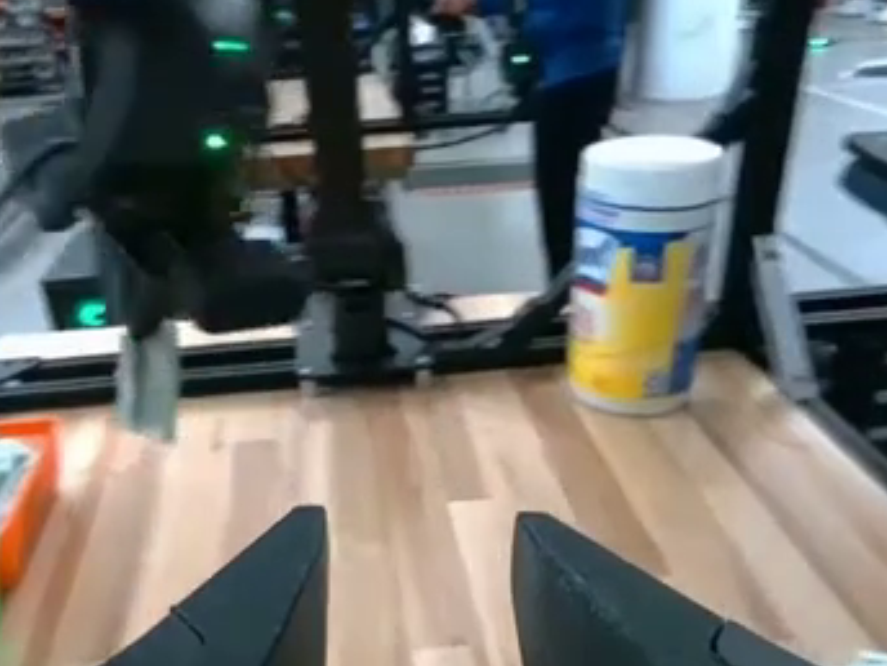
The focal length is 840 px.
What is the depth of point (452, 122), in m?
1.819
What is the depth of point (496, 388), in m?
0.766
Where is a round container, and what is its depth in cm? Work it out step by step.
Pixel: (648, 200)
Edges: (622, 412), (656, 138)
Apparent size = sqrt((656 - 622)^2 + (412 - 138)^2) = 276 px
Physical size: about 21.9 cm
Distance = focal length * physical size / apparent size = 840 * 21.9 / 276 = 66.7 cm
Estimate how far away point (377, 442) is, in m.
0.699
